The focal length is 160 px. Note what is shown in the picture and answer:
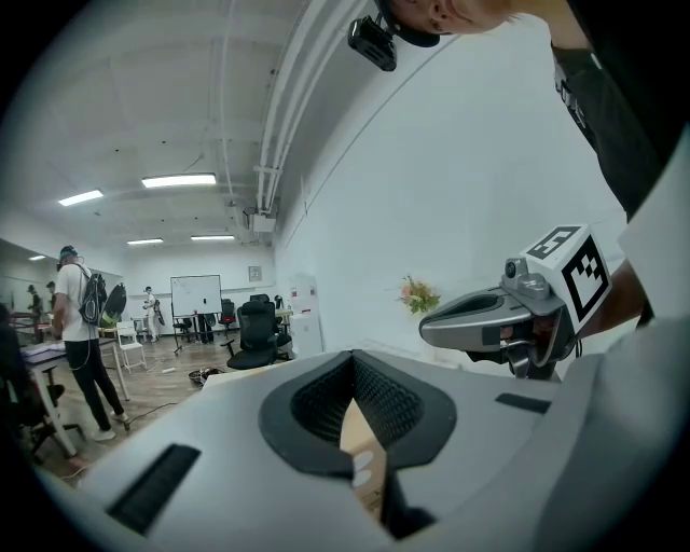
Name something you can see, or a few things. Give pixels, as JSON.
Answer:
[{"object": "short sleeve", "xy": [604, 97]}]

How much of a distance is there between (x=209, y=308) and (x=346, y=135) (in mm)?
4062

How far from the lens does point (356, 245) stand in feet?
3.600

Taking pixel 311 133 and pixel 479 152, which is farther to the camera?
pixel 311 133

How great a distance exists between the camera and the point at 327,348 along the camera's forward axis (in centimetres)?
166.5

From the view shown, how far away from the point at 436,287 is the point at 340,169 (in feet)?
3.900

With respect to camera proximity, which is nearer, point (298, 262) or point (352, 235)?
point (352, 235)

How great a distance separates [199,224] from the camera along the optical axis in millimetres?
3460

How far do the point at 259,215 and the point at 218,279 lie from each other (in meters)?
1.743

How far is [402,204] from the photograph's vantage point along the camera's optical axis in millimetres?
731

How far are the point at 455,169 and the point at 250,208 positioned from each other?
374.3cm

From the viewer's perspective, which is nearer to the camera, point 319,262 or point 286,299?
point 319,262

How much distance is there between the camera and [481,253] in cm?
44.8

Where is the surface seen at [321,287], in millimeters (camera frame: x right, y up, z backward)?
(-268, -147, -1682)

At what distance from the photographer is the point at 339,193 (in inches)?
49.66

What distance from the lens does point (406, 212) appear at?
0.714 meters

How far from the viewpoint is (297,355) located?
1.671 meters

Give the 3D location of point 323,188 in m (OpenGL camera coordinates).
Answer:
(-0.236, 0.857, -1.518)
